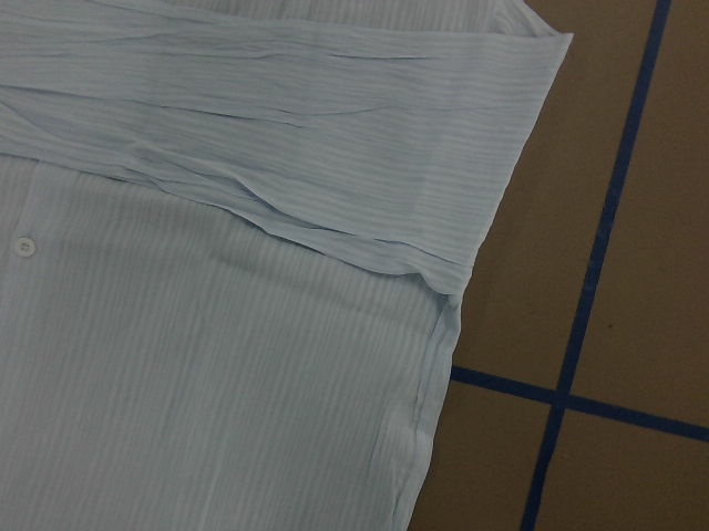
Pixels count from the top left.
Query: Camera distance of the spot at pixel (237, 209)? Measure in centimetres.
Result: approximately 33.0cm
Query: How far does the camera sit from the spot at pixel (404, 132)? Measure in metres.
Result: approximately 0.338m
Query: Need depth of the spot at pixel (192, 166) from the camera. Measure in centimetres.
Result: approximately 32.9cm
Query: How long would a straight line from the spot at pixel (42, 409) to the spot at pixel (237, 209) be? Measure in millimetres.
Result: approximately 176mm
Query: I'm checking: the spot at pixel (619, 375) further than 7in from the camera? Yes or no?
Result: yes
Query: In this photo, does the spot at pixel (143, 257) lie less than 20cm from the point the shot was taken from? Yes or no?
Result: no
